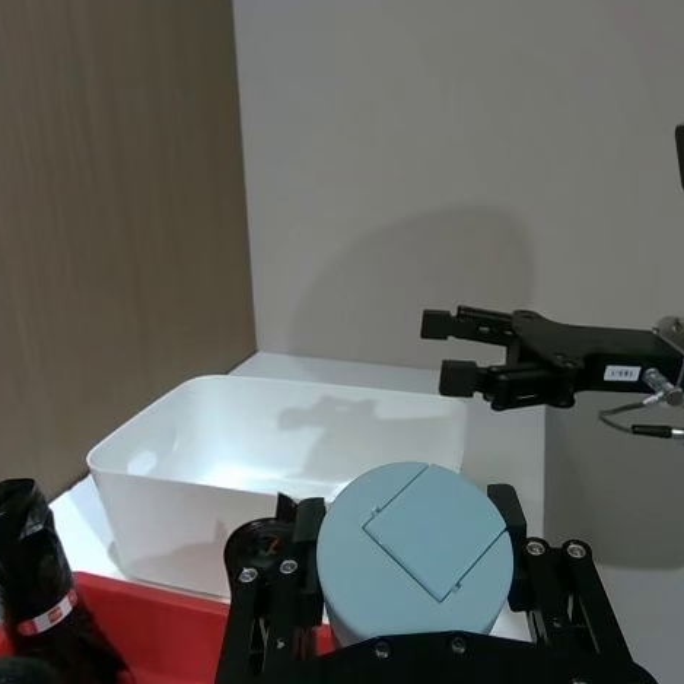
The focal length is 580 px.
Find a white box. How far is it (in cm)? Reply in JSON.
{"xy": [196, 468], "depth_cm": 60.9}
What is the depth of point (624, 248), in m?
0.80
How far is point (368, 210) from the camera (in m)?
0.88
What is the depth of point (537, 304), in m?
0.86
